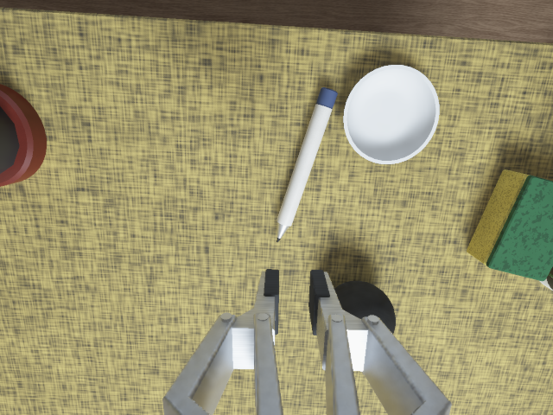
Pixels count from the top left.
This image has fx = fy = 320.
[request] How far apart are the fingertips and the sponge at [517, 226]? In centimeters, please.
[reply] Roughly 22.3 cm.
[request] Would you say the spot at pixel [397, 309] is left or right of the gripper?
[reply] Right.
[request] do i go right to grab the marker at [305, 159]? Return a boolean.
[reply] True
[request] I want to touch the bowl at [391, 114]. How should I move, in my own frame? In centimeters, please.
[reply] 9.1 cm to the right, 8.8 cm up, 14.0 cm forward.
[request] Tell me the distance from the viewpoint to the marker at [305, 159]. In centimeters, please.
[reply] Roughly 28.5 cm.
[request] Calculate the gripper-frame translation, excluding approach, that aligns the gripper with the spot at pixel [543, 188]. In centimeters, please.
[reply] 21.3 cm to the right, 3.0 cm up.
[request] Is the separation between the spot at pixel [273, 38] and the tool tip below 50 cm? Return a boolean.
[reply] True
[request] How far away along the pointing direction is the spot at pixel [543, 188] from the gripper fingertips? In centimeters, please.
[reply] Roughly 10.7 cm.
